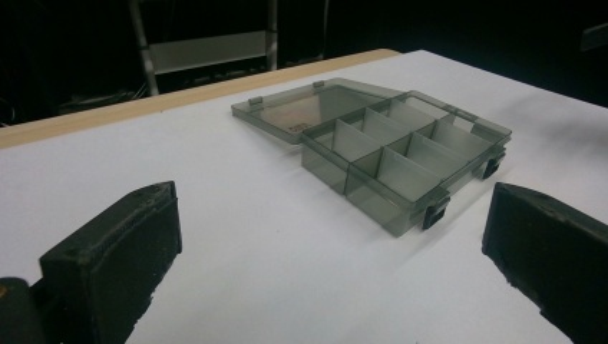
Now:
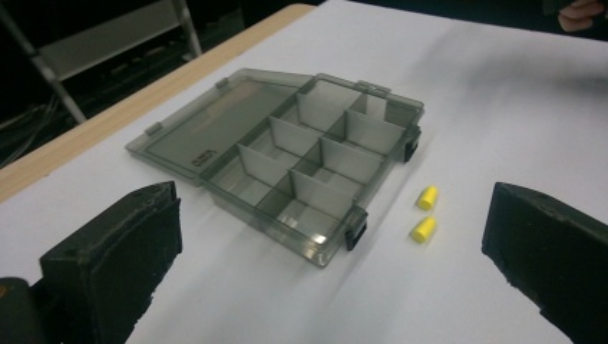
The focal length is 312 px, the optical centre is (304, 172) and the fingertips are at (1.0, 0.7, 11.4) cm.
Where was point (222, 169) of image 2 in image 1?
[320, 137]
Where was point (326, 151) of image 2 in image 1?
[413, 146]
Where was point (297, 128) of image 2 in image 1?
[391, 121]
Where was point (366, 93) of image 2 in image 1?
[454, 114]
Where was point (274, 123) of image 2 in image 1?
[369, 114]
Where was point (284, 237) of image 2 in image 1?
[372, 196]
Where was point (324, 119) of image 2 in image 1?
[416, 121]
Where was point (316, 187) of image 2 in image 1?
[403, 167]
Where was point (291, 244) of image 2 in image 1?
[372, 208]
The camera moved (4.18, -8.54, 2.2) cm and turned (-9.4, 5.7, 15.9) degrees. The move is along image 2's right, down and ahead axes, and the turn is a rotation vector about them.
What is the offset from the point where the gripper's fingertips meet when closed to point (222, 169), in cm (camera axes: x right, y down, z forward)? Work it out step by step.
In image 1: (320, 137)
Lens distortion: small
With the camera's turn undone = (320, 137) rotated by (9.4, -5.7, -15.9) degrees = (271, 85)
Parallax in y = 85 - 169 = -84 px
Pixels from centre = 85 - 172 = -87 px
Depth = (focal length · move down - pixels from centre · move ahead) / parallax = (312 · (-8.54) - (-87) · 2.2) / (-84) = (-2664.48 - (-191.4)) / (-84) = -2473.08 / (-84) = 29.4 cm
Right of the camera = (x - centre x) · depth / focal length = (222 - 304) · 29.4 / 312 = -7.7 cm
Down from the camera = (y - centre y) · depth / focal length = (169 - 172) · 29.4 / 312 = -0.3 cm
Offset = (right, down, depth) - fingertips = (-7.7, -0.3, 29.4) - (1.0, 0.7, 11.4) = (-8.7, -1.0, 18.0) cm
Is that point where the fingertips would close? no
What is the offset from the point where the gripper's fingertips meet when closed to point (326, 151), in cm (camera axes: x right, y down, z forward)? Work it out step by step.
In image 1: (413, 146)
Lens distortion: small
With the camera's turn undone = (413, 146) rotated by (9.4, -5.7, -15.9) degrees = (364, 70)
Parallax in y = 70 - 151 = -81 px
Pixels from centre = 70 - 172 = -102 px
Depth = (focal length · move down - pixels from centre · move ahead) / parallax = (312 · (-8.54) - (-102) · 2.2) / (-81) = (-2664.48 - (-224.4)) / (-81) = -2440.08 / (-81) = 30.1 cm
Right of the camera = (x - centre x) · depth / focal length = (326 - 304) · 30.1 / 312 = 2.1 cm
Down from the camera = (y - centre y) · depth / focal length = (151 - 172) · 30.1 / 312 = -2.0 cm
Offset = (right, down, depth) - fingertips = (2.1, -2.0, 30.1) - (1.0, 0.7, 11.4) = (1.1, -2.7, 18.7) cm
Is that point where the fingertips would close? no
